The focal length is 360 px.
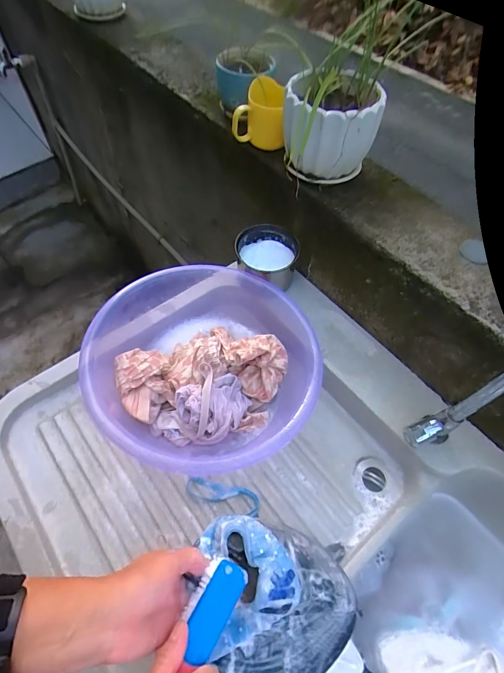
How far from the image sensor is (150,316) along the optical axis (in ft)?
2.00

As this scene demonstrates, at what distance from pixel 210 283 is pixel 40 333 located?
3.827 feet

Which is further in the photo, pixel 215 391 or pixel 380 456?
pixel 380 456

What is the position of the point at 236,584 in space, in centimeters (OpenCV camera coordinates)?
(-1.5, 24.0, 35.3)

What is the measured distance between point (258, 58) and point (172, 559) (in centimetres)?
70.9

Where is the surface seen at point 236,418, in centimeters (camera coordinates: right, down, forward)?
(-2.2, 11.6, 51.8)

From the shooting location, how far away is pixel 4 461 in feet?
1.60

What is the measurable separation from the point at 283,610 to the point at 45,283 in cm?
166.4

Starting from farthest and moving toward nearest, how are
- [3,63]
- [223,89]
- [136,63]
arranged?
[3,63] → [136,63] → [223,89]

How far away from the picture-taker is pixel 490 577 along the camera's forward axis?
541mm

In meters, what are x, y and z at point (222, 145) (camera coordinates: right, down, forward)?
(-0.054, -0.352, 0.674)

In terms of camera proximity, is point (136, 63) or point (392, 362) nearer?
point (392, 362)

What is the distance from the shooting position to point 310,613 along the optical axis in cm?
40.0

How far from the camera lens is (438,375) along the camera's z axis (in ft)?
1.77

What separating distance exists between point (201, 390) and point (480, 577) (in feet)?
1.64

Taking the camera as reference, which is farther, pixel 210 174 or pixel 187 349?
pixel 210 174

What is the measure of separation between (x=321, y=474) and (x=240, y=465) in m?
0.17

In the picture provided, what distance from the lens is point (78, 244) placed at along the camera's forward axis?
5.185 ft

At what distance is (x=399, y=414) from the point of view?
0.53m

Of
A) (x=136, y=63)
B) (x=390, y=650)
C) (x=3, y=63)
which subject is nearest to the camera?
(x=390, y=650)

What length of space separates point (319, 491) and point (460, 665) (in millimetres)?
286

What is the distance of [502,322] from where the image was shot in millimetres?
435

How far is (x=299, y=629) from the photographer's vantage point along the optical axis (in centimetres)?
40.6
